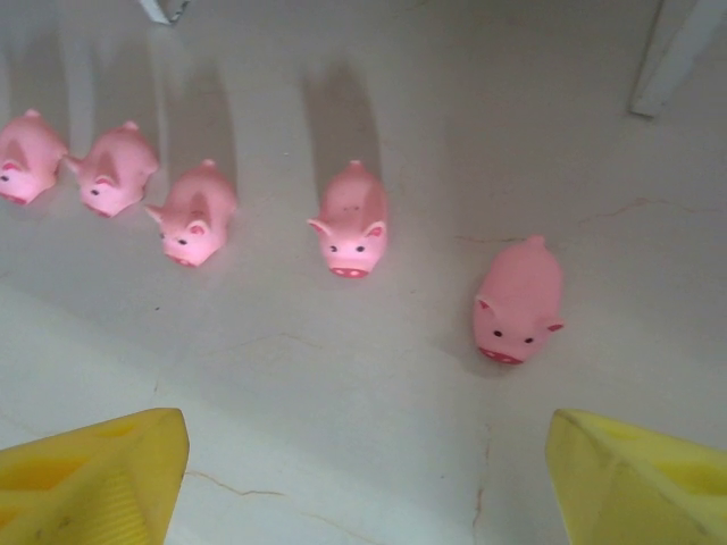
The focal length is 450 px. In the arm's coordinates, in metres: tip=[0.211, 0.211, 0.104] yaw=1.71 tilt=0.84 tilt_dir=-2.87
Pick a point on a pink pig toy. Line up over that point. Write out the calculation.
Pink pig toy: at (518, 295)
Going straight down, the gripper lands at: (399, 436)
Offset right in the picture ≈ 0.047 m
Offset up in the picture ≈ 0.050 m
Picture right, in the arm's axes = (cos(yaw), sin(yaw)) = (cos(1.71), sin(1.71)) = (-0.139, 0.990)
Picture up, in the arm's axes = (-sin(yaw), cos(yaw)) = (-0.990, -0.139)
Move = offset right × picture right + offset up × picture up = 0.047 × (-0.139, 0.990) + 0.050 × (-0.990, -0.139) = (-0.056, 0.040) m
Target = tip + move = (0.211, 0.211) + (-0.056, 0.040) = (0.155, 0.251) m
Distance to move = √((-0.056)² + 0.040²) = 0.069 m
Already lined up (within 0.02 m)? 0.069 ≥ 0.02, so no
